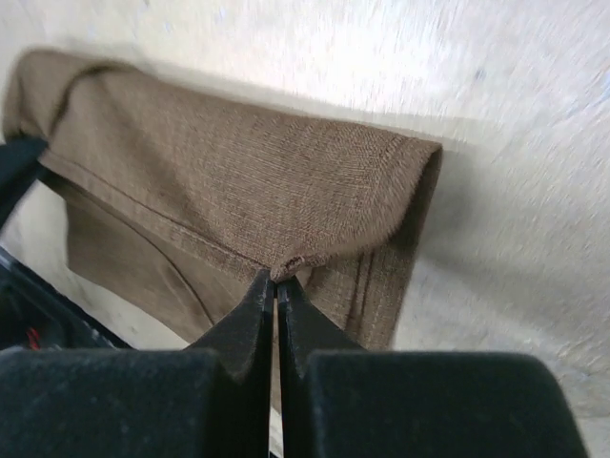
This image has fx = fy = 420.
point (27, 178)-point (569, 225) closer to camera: Point (569, 225).
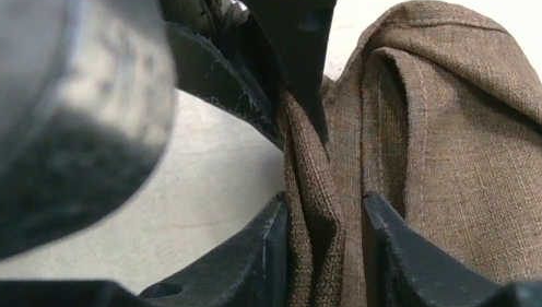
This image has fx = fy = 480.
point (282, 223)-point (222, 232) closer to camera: Point (282, 223).
